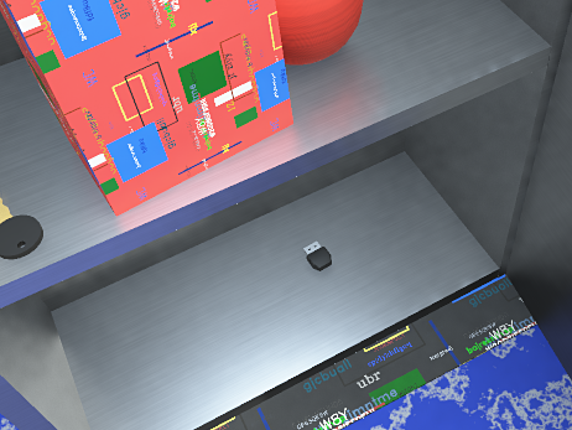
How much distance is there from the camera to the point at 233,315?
61.6cm

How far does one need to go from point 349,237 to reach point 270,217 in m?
0.078

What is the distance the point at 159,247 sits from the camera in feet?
2.106

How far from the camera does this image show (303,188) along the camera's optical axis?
674 mm

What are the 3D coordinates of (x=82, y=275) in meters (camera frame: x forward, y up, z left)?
(0.624, -0.051, 0.170)

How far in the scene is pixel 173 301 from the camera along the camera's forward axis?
0.631 metres

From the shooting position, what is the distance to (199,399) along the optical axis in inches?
22.64

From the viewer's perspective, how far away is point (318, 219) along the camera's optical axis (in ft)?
2.182

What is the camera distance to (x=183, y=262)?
2.148 ft

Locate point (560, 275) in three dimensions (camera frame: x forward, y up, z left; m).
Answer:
(0.517, -0.045, -0.203)

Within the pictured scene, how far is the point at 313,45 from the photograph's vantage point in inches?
15.27

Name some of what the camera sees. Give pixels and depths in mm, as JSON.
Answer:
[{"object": "key", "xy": [11, 229], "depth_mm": 371}, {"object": "plug", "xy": [317, 257], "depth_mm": 631}]
